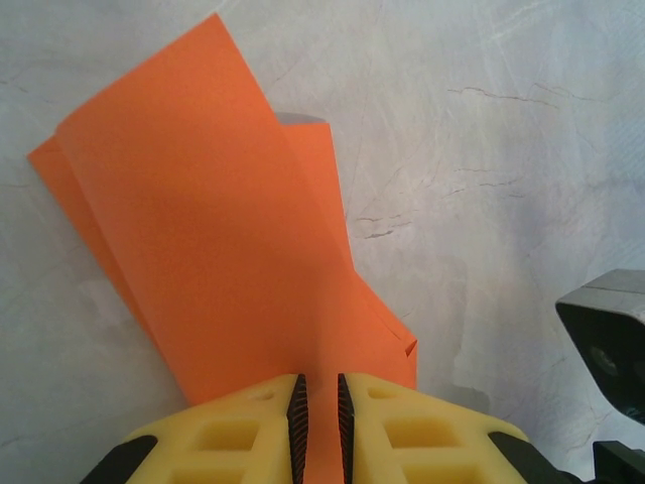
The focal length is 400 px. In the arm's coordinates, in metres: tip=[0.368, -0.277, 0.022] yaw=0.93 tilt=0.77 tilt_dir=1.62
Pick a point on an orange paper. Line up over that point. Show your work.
Orange paper: pixel (222, 233)
Spot straight below the gripper: (308, 387)
Offset right in the image: about -0.023 m
Offset up in the image: about 0.037 m
Image right, in the arm's axes = (cos(yaw), sin(yaw)) = (cos(0.93), sin(0.93)) = (0.598, 0.802)
Image up, in the arm's axes = (-sin(yaw), cos(yaw)) = (-0.802, 0.598)
Move = offset right * image right + offset up * image up = -0.023 * (0.598, 0.802) + 0.037 * (-0.802, 0.598) = (-0.043, 0.004) m
Target = tip + move = (0.368, -0.277) + (-0.043, 0.004) = (0.325, -0.273) m
Length of the move = sqrt((-0.043)^2 + 0.004^2) = 0.043 m
Lined up to begin with (within 0.02 m)? 0.043 >= 0.02, so no
